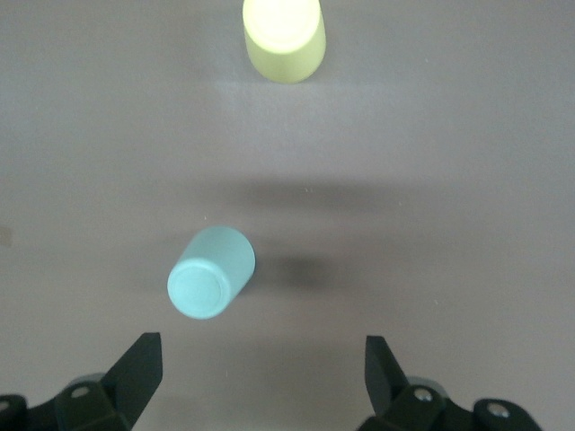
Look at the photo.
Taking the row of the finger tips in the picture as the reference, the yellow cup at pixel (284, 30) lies above it.
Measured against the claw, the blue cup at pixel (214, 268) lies left.
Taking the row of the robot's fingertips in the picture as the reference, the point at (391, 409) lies below it.
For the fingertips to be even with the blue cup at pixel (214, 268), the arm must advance 13.3cm.
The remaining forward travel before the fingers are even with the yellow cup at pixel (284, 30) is 10.7cm.
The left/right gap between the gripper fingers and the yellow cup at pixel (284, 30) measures 0.8cm to the right.
